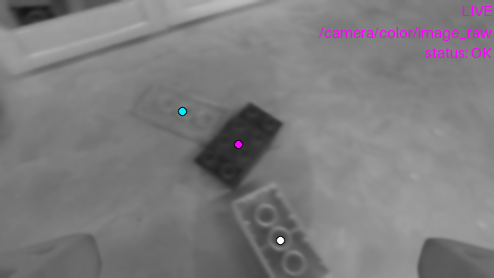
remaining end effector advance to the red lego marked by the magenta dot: 12.8 centimetres.
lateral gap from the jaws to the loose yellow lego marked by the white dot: Right by 1.3 centimetres.
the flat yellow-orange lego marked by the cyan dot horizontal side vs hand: Left.
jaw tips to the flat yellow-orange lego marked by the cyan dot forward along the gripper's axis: 15.7 centimetres.
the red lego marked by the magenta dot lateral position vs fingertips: Left by 1.4 centimetres.
